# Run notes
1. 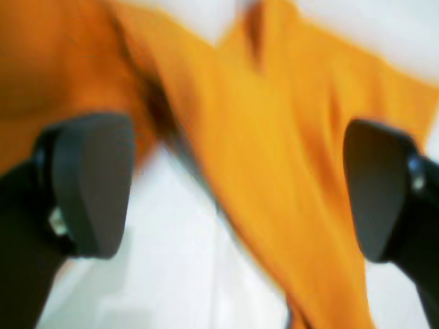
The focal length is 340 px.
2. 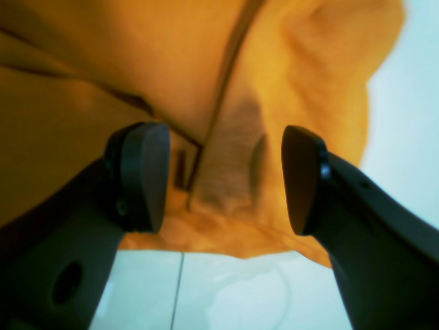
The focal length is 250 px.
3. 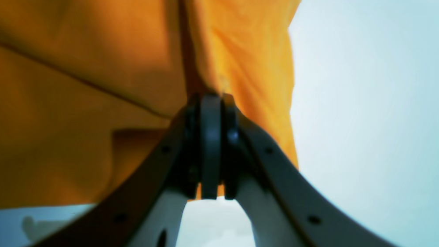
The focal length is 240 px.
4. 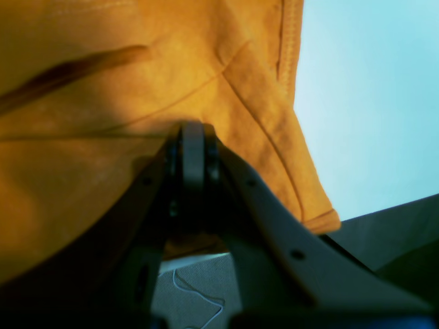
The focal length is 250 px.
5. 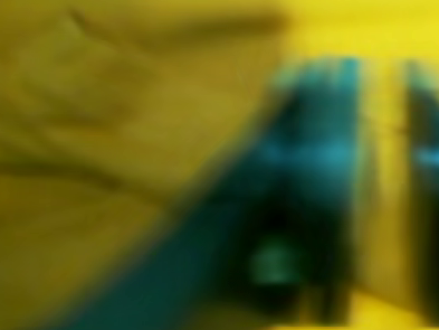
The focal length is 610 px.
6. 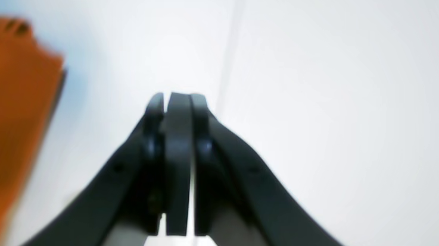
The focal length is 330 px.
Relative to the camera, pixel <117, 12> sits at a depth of 21.1 centimetres.
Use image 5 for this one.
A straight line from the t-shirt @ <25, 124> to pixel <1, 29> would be 2.7 centimetres long.
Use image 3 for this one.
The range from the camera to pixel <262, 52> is 14.8 centimetres.
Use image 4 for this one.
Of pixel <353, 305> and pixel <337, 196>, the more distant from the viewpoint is pixel <337, 196>.
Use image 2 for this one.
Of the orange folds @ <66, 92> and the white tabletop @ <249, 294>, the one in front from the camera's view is the orange folds.
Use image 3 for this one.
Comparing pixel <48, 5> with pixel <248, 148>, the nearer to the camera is pixel <248, 148>.
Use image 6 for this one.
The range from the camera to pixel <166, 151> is 8.8 centimetres.
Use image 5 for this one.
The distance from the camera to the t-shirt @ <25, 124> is 17.9 centimetres.
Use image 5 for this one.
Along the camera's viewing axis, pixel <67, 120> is 17.7 centimetres out.
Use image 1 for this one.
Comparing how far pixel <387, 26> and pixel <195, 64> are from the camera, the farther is pixel <387, 26>.
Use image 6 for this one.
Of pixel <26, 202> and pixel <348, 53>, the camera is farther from pixel <348, 53>.
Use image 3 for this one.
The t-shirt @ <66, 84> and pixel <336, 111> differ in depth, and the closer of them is the t-shirt @ <66, 84>.
